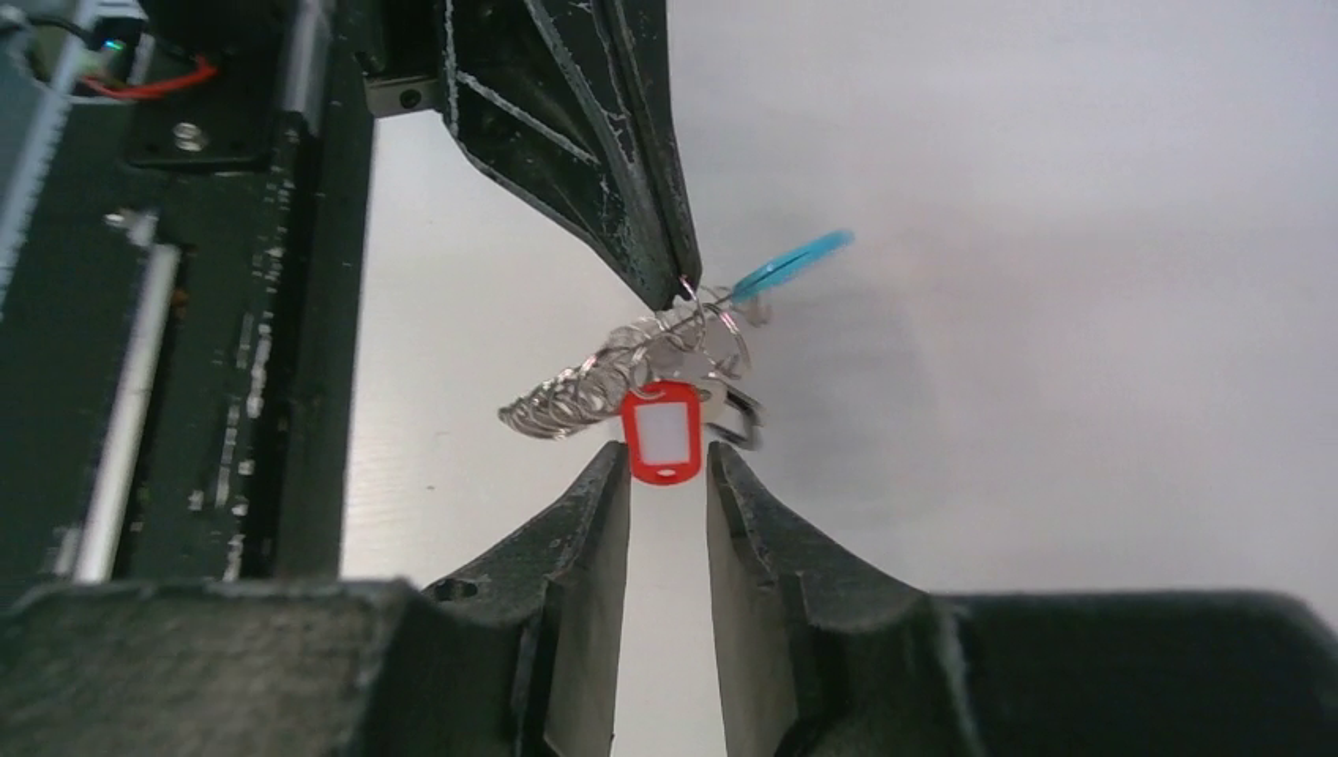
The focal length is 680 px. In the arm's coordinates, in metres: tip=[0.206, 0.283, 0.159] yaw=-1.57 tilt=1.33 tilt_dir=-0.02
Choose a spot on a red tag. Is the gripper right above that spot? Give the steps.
Red tag: at (661, 417)
Spot straight below the gripper: (642, 575)
Error right in the image ~ 0.000 m
Error up in the image ~ 0.019 m
Image right, in the arm's axes = (cos(yaw), sin(yaw)) = (cos(-1.57), sin(-1.57)) = (0.001, -1.000)
Image up, in the arm's axes = (-sin(yaw), cos(yaw)) = (1.000, 0.001)
Move = error right * image right + error up * image up = 0.000 * (0.001, -1.000) + 0.019 * (1.000, 0.001) = (0.019, 0.000) m
Target = tip + move = (0.206, 0.283) + (0.019, 0.000) = (0.225, 0.283) m
Length of the move = sqrt(0.019**2 + 0.000**2) = 0.019 m
Lined up (within 0.02 m)? 0.019 < 0.02, so yes
